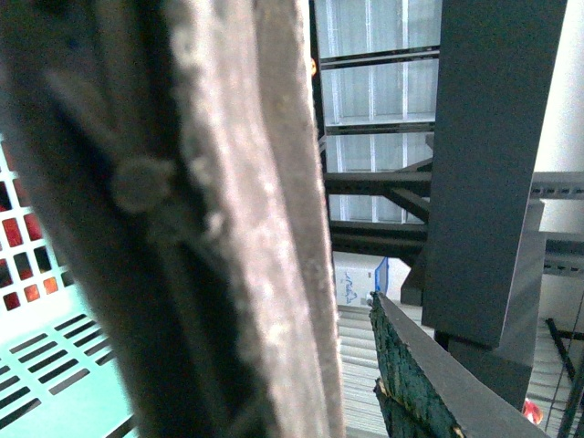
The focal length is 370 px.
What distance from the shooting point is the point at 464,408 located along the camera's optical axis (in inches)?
2.52

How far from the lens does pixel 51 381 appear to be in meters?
0.252

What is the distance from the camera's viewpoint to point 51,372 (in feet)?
0.847

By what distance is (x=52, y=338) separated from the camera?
28.7 cm

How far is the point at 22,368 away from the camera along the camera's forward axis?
26.1cm

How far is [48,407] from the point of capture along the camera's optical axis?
235mm

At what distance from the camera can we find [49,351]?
0.275 meters

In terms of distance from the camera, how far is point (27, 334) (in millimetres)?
285

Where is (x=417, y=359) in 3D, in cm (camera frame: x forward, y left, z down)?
(7.6, -2.6, 2.8)

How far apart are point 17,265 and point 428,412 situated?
1.030 ft

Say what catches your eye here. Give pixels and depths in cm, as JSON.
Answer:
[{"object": "slotted floor", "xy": [55, 384], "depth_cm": 25.0}]

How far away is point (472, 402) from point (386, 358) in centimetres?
2.8

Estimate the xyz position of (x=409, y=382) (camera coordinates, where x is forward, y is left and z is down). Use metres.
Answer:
(0.080, -0.026, 0.035)
